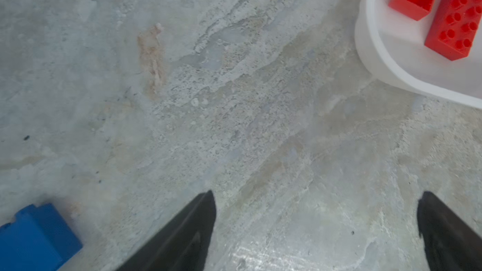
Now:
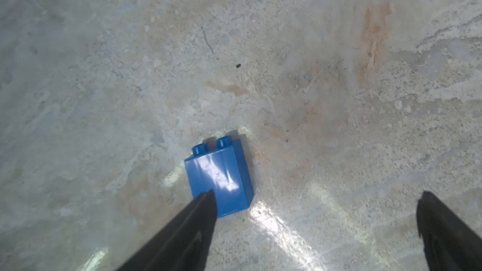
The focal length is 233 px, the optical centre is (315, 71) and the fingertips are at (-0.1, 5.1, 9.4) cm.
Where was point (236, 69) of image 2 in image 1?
[26, 142]
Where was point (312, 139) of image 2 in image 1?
[124, 168]
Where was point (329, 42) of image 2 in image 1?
[111, 79]
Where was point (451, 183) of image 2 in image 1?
[266, 144]
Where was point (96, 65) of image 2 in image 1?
out of view
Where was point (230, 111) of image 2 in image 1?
[32, 182]
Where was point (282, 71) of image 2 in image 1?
[74, 123]
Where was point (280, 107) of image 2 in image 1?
[82, 155]
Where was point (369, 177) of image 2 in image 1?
[190, 175]
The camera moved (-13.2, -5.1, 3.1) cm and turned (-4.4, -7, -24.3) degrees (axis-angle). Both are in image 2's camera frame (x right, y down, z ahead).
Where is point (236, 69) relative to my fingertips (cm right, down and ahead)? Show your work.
In image 1: (26, 142)
Lens distortion: small
Corrected for the turn = (26, 142) rotated by (4.4, 7, 24.3) degrees = (89, 13)
Disparity in x = 89 - 236 = -147 px
Pixels from centre = 89 - 315 = -226 px
Depth = (focal length * move right - pixels from centre * move ahead) / disparity = (233 * (-13.2) - (-226) * 3.1) / (-147) = (-3075.6 - (-700.6)) / (-147) = -2375 / (-147) = 16.2 cm
Right of the camera = (x - centre x) * depth / focal length = (236 - 315) * 16.2 / 233 = -5.5 cm
Down from the camera = (y - centre y) * depth / focal length = (69 - 71) * 16.2 / 233 = -0.1 cm
Offset = (right, down, depth) - fingertips = (-5.5, -0.1, 16.2) - (-0.1, 5.1, 9.4) = (-5.4, -5.2, 6.8) cm
If I closed now, would that point be between the fingertips? no
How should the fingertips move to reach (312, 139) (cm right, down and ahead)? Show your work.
In image 1: (124, 168)
Lens distortion: small
Corrected for the turn = (124, 168) rotated by (4.4, 7, 24.3) degrees = (153, 69)
Disparity in x = 153 - 312 = -159 px
Pixels from centre = 153 - 315 = -162 px
Depth = (focal length * move right - pixels from centre * move ahead) / disparity = (233 * (-13.2) - (-162) * 3.1) / (-159) = (-3075.6 - (-502.2)) / (-159) = -2573.4 / (-159) = 16.2 cm
Right of the camera ≈ -0.3 cm
Down from the camera ≈ 4.4 cm
Offset = (right, down, depth) - fingertips = (-0.3, 4.4, 16.2) - (-0.1, 5.1, 9.4) = (-0.2, -0.7, 6.8) cm
If I closed now, would that point be between the fingertips? no
